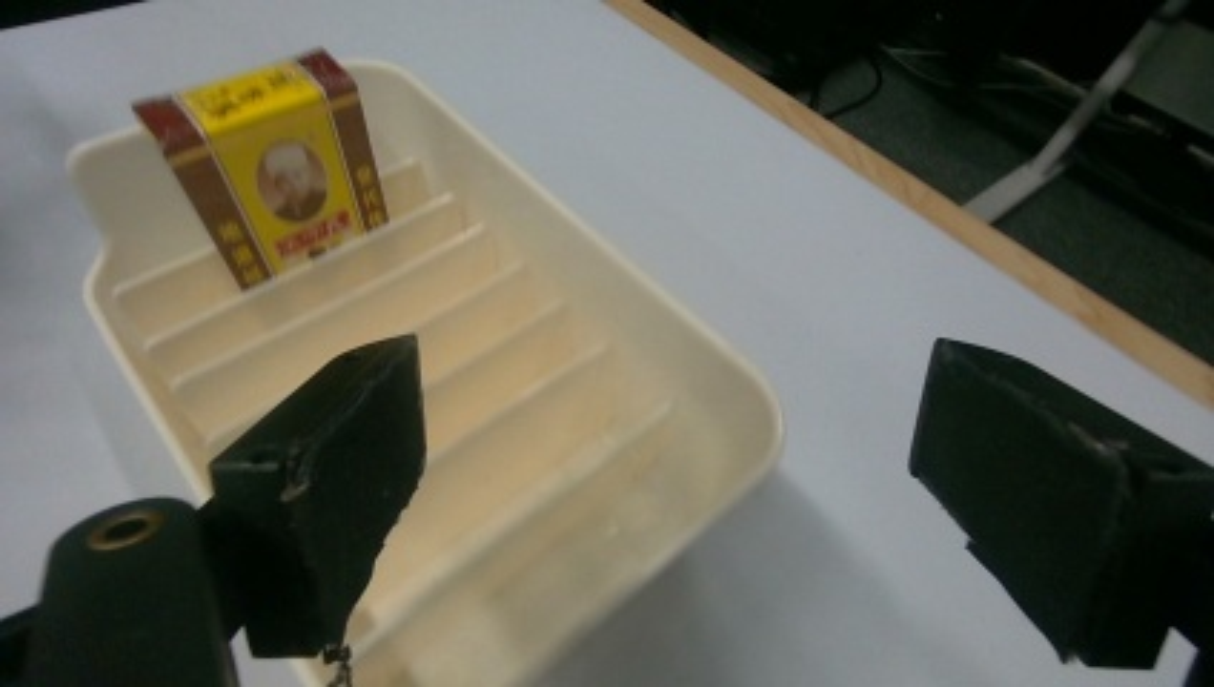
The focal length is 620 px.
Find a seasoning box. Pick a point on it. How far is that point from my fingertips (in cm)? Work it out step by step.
Where the fingertips would meet: at (655, 379), depth ≈ 11.2 cm
Seasoning box: at (264, 138), depth ≈ 18.7 cm
Ahead = object depth - fingertip depth = 18.7 - 11.2 = 7.5 cm
Right of the fingertips ≈ -11.2 cm
Down from the fingertips ≈ -6.8 cm
Total distance = sqrt(ahead^2 + right^2 + down^2) = sqrt(7.5^2 + (-11.2)^2 + (-6.8)^2) = 15.1 cm
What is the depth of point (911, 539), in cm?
26.0
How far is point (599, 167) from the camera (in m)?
0.382
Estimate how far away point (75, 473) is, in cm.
24.1
